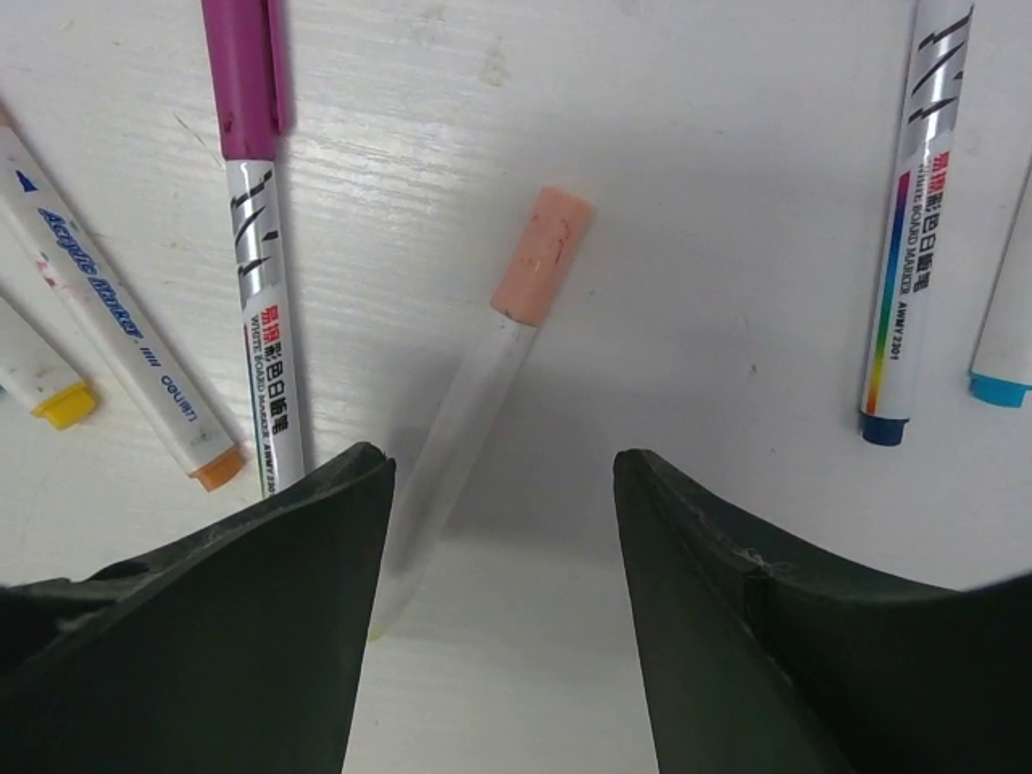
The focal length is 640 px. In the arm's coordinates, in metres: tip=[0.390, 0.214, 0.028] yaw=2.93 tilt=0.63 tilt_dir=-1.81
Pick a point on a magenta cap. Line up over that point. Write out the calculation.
Magenta cap: at (245, 31)
Where the gripper would land: (501, 445)
Error right in the image ≈ -0.053 m
Error up in the image ≈ 0.093 m
Image right, in the arm's axes = (cos(yaw), sin(yaw)) = (cos(2.93), sin(2.93)) = (-0.978, 0.210)
Image up, in the arm's axes = (-sin(yaw), cos(yaw)) = (-0.210, -0.978)
Move = error right × image right + error up × image up = -0.053 × (-0.978, 0.210) + 0.093 × (-0.210, -0.978) = (0.032, -0.102) m
New position = tip + move = (0.390, 0.214) + (0.032, -0.102) = (0.422, 0.112) m
Distance to move = √(0.032² + (-0.102)²) = 0.107 m
Lined up before the move (within 0.02 m)? 0.107 ≥ 0.02, so no
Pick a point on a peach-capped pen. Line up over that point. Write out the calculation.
Peach-capped pen: at (542, 258)
Where the gripper would land: (501, 445)
Error right in the image ≈ 0.009 m
Error up in the image ≈ 0.047 m
Image right, in the arm's axes = (cos(yaw), sin(yaw)) = (cos(2.93), sin(2.93)) = (-0.978, 0.210)
Image up, in the arm's axes = (-sin(yaw), cos(yaw)) = (-0.210, -0.978)
Move = error right × image right + error up × image up = 0.009 × (-0.978, 0.210) + 0.047 × (-0.210, -0.978) = (-0.019, -0.044) m
New position = tip + move = (0.390, 0.214) + (-0.019, -0.044) = (0.371, 0.170) m
Distance to move = √((-0.019)² + (-0.044)²) = 0.048 m
Lined up before the move (within 0.02 m)? 0.048 ≥ 0.02, so no
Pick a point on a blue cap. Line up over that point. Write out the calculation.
Blue cap: at (879, 431)
Where the gripper would land: (501, 445)
Error right in the image ≈ 0.093 m
Error up in the image ≈ 0.006 m
Image right, in the arm's axes = (cos(yaw), sin(yaw)) = (cos(2.93), sin(2.93)) = (-0.978, 0.210)
Image up, in the arm's axes = (-sin(yaw), cos(yaw)) = (-0.210, -0.978)
Move = error right × image right + error up × image up = 0.093 × (-0.978, 0.210) + 0.006 × (-0.210, -0.978) = (-0.092, 0.014) m
New position = tip + move = (0.390, 0.214) + (-0.092, 0.014) = (0.298, 0.228) m
Distance to move = √((-0.092)² + 0.014²) = 0.093 m
Lined up before the move (within 0.02 m)? 0.093 ≥ 0.02, so no
